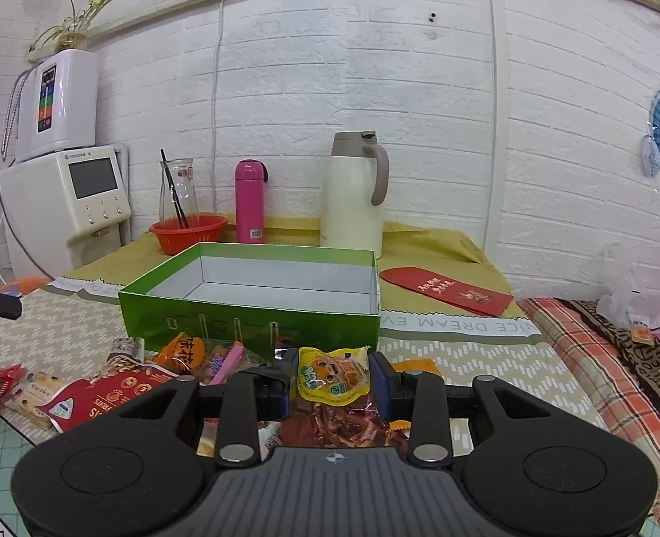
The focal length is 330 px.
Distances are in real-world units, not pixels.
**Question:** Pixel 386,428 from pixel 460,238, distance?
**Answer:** 23.1 inches

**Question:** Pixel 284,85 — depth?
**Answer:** Estimated at 27.0 inches.

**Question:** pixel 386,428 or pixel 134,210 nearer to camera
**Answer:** Pixel 386,428 is in front.

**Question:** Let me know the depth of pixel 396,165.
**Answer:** Depth: 28.0 inches.

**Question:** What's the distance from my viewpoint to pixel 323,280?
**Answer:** Roughly 19.6 inches.

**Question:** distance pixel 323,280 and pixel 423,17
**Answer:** Close to 25.6 inches.

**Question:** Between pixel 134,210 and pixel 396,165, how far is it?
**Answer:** Roughly 29.1 inches in a straight line.

